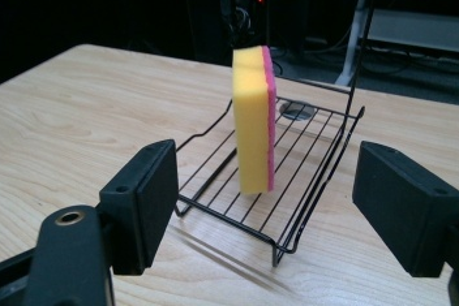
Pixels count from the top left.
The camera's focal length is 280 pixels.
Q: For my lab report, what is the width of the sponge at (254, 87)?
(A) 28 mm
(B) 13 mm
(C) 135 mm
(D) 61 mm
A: A
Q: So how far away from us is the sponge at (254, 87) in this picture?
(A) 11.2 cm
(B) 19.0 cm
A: B
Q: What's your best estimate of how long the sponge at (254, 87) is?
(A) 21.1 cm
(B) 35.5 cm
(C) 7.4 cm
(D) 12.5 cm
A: D
